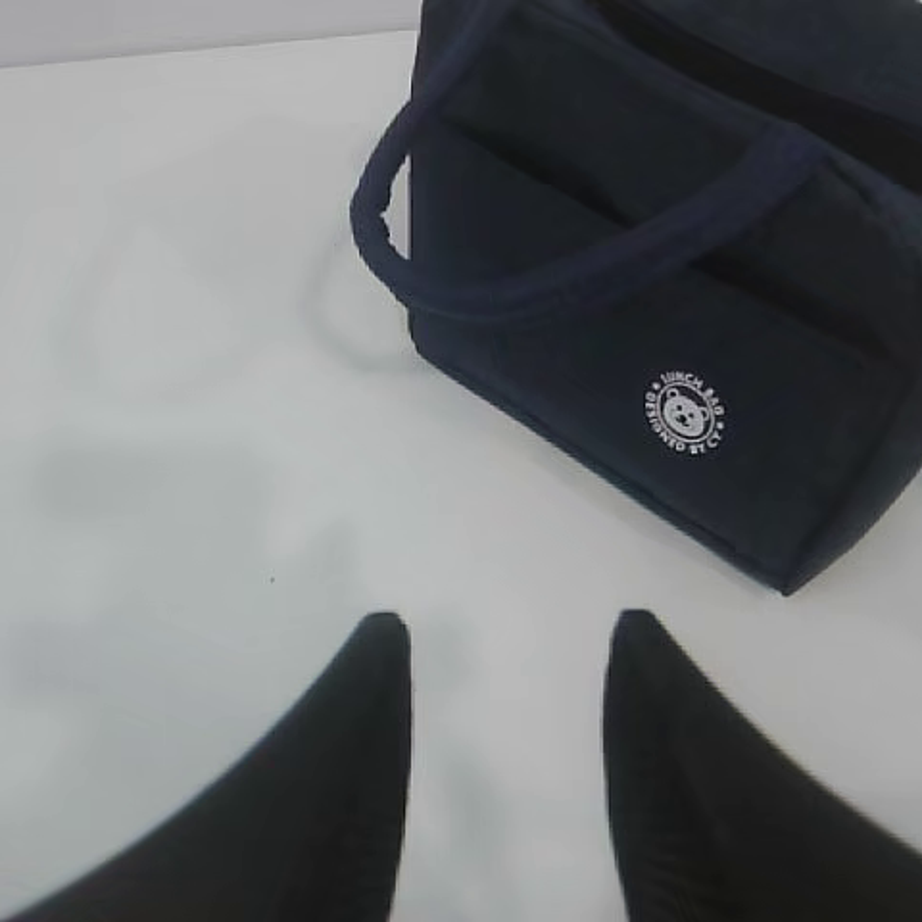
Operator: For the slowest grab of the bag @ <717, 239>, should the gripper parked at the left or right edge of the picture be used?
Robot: left
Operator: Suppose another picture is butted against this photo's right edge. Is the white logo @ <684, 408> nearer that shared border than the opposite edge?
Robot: yes
